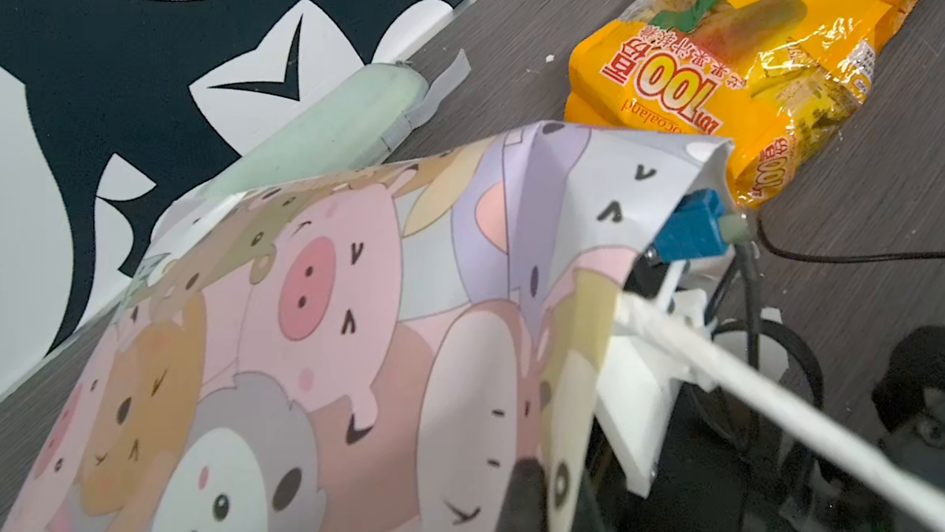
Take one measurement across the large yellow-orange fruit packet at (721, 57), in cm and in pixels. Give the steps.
Physical span ≈ 14.1 cm
Edges: (624, 11), (846, 117)
Apparent span = sqrt((846 - 624)^2 + (117 - 11)^2) = 246 px
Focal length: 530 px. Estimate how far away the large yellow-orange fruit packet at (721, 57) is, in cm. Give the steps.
Depth = focal length * physical span / apparent span = 530 * 14.1 / 246 = 30.4 cm
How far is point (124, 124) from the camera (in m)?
0.367
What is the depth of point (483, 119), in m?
0.403
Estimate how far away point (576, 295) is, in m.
0.094
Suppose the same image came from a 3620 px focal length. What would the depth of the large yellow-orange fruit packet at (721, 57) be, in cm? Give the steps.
Depth = focal length * physical span / apparent span = 3620 * 14.1 / 246 = 207.5 cm
